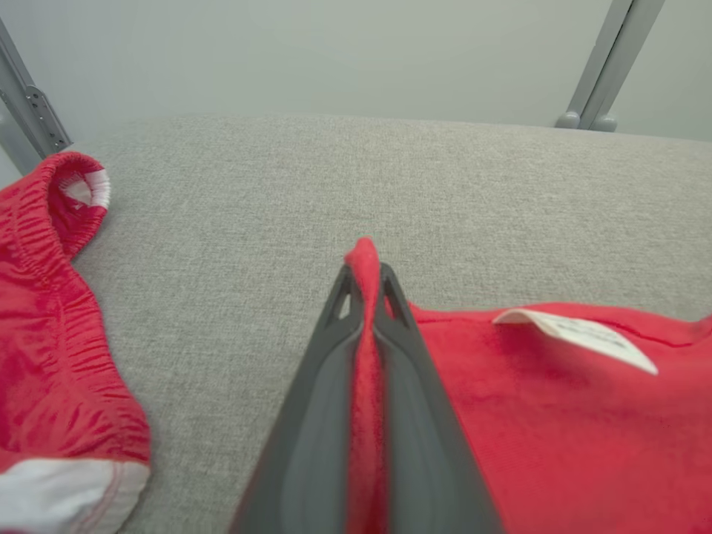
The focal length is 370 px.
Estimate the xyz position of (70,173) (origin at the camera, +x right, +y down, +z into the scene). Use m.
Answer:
(-0.151, -0.049, 0.184)

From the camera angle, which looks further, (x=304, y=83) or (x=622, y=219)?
(x=304, y=83)

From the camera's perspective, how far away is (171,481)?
11.5 centimetres

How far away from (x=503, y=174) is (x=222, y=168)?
18.5 cm

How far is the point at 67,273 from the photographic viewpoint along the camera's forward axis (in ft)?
0.504

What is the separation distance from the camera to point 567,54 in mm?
551

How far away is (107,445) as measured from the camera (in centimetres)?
10.0

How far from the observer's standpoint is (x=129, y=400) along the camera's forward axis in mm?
123

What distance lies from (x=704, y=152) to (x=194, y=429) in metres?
0.398

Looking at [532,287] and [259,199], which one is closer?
[532,287]

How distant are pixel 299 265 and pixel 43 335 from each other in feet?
0.359

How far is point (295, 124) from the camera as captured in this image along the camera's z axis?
28.7cm

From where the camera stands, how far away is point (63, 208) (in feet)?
0.607

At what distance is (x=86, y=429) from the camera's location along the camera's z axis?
0.329 feet

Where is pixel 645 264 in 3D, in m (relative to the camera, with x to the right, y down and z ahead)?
(0.146, -0.001, 0.180)

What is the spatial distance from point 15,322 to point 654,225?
31.9 cm

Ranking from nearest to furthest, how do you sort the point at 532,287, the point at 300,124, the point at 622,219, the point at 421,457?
the point at 421,457 → the point at 532,287 → the point at 622,219 → the point at 300,124

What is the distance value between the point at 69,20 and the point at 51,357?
676 mm

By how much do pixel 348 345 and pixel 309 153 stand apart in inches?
7.95

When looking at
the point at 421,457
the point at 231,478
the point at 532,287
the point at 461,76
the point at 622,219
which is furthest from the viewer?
the point at 461,76

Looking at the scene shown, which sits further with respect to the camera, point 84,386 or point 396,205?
point 396,205

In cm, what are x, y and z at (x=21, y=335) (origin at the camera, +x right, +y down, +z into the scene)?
(-13.2, 2.7, 13.8)

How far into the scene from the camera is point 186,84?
60.7 cm
